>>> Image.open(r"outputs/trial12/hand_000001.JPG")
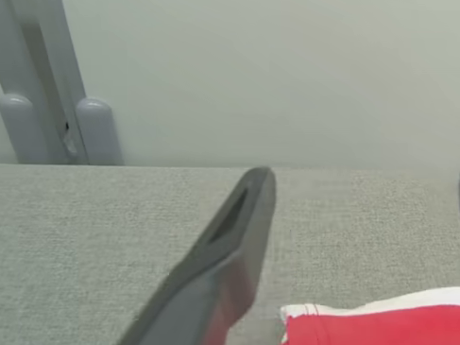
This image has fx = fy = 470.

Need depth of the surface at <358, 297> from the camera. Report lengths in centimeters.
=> 26.4 centimetres
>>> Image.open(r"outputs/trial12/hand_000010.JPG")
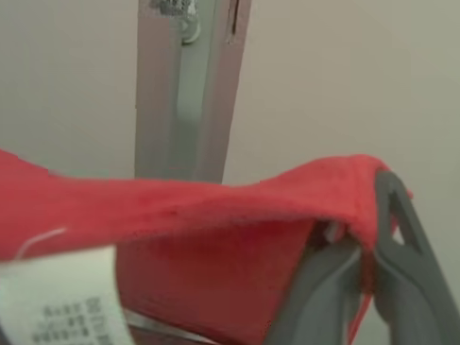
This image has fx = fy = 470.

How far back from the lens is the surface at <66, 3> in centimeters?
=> 47.5 centimetres
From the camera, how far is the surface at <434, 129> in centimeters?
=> 43.2 centimetres
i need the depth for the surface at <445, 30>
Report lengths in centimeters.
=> 38.0 centimetres
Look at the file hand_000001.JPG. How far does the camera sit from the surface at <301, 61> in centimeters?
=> 57.9 centimetres
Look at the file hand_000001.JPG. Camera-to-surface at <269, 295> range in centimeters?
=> 26.7 centimetres
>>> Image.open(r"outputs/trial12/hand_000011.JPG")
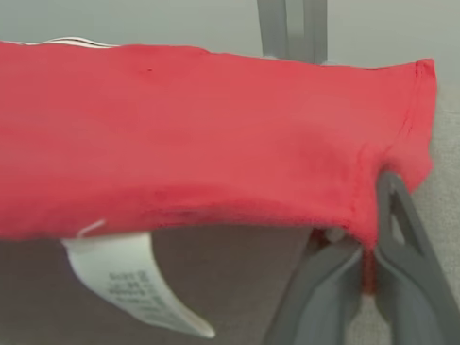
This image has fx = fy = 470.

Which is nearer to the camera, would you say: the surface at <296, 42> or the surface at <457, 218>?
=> the surface at <457, 218>
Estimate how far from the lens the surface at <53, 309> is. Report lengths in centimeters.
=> 20.4 centimetres
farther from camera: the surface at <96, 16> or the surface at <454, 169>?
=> the surface at <96, 16>
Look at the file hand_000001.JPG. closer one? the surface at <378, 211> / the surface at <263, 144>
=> the surface at <378, 211>
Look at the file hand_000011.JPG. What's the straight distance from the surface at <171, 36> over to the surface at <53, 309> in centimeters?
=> 56.1 centimetres
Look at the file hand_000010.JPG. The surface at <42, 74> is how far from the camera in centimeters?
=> 52.3 centimetres
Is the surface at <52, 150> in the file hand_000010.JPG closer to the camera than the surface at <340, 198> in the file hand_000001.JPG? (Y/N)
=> N
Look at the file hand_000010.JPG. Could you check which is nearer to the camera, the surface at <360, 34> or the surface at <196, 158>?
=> the surface at <360, 34>
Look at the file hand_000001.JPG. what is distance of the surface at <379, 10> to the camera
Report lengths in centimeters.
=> 52.4 centimetres
